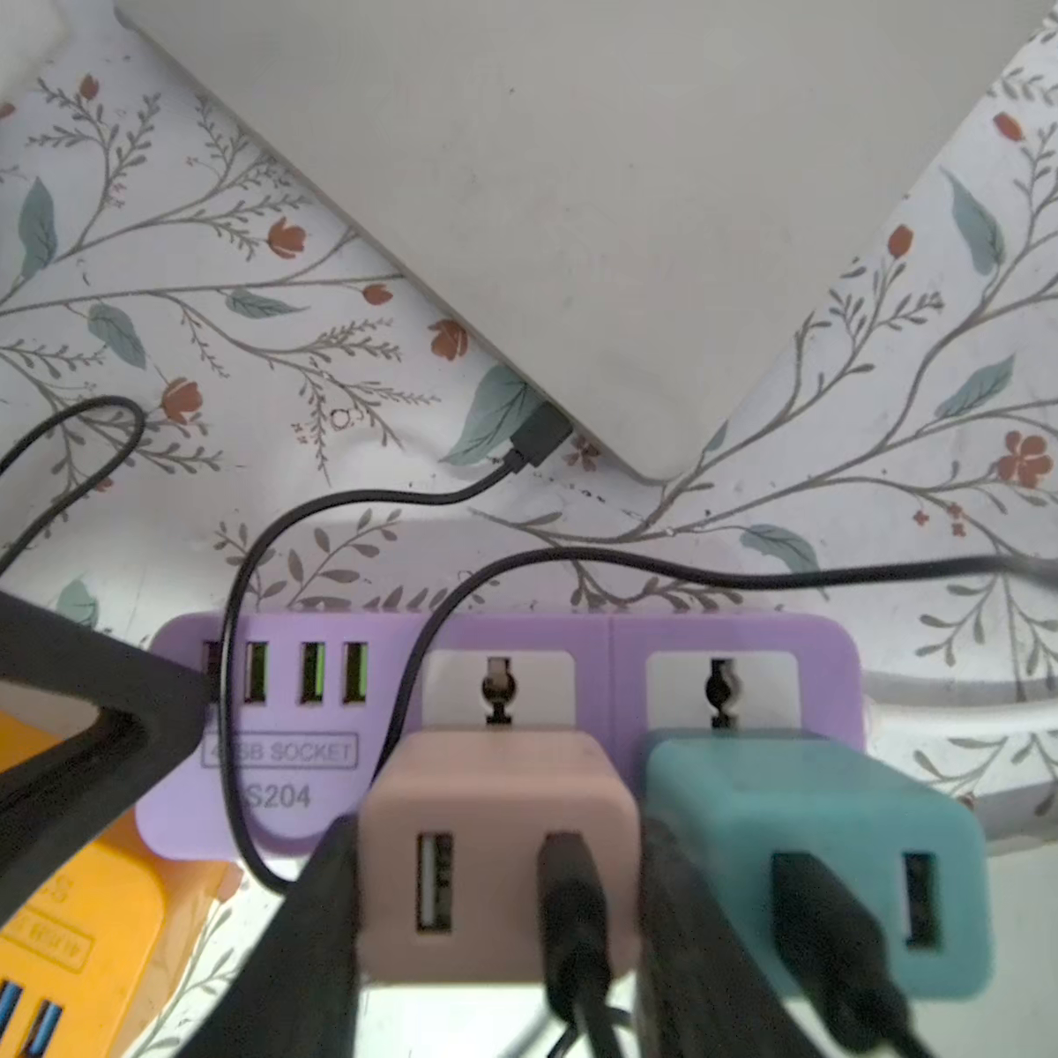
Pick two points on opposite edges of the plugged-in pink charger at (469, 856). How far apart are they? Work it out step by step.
True size ≈ 4.1 cm
Edge pixels: (359, 856), (639, 856)
Size in the image = 639 - 359 = 280 px
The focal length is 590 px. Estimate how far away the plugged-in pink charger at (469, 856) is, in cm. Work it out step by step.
Depth = focal length × true size / size in the image = 590 × 4.1 / 280 = 8.6 cm
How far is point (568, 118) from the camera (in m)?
0.164
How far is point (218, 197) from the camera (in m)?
0.177
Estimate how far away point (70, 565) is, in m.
0.164
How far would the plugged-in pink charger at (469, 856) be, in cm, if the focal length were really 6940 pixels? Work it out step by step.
Depth = focal length × true size / size in the image = 6940 × 4.1 / 280 = 101.6 cm
